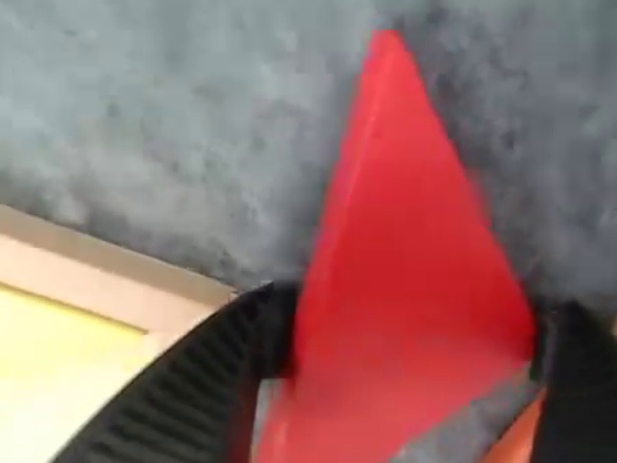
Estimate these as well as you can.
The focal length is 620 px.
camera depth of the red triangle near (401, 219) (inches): 4.0
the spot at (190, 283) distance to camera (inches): 4.6
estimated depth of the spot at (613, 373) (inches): 3.8
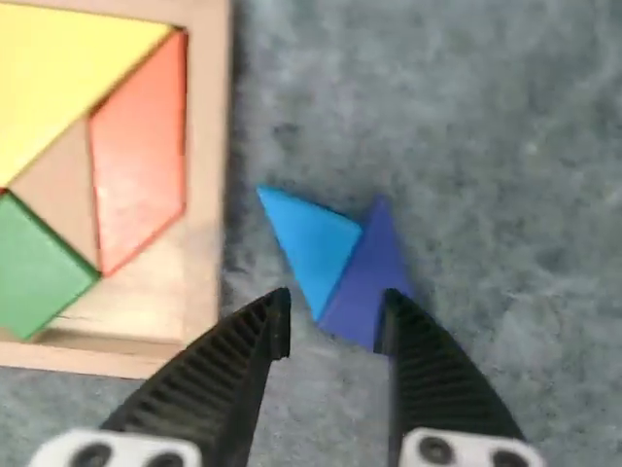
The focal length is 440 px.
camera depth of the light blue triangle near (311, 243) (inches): 5.4
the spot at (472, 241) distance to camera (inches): 5.6
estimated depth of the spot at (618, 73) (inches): 4.9
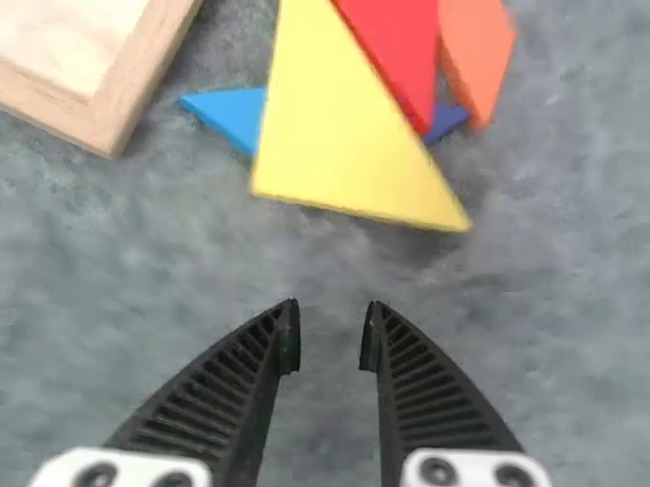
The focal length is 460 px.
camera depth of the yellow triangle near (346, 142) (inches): 5.1
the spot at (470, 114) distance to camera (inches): 6.0
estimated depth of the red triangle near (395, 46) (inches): 5.4
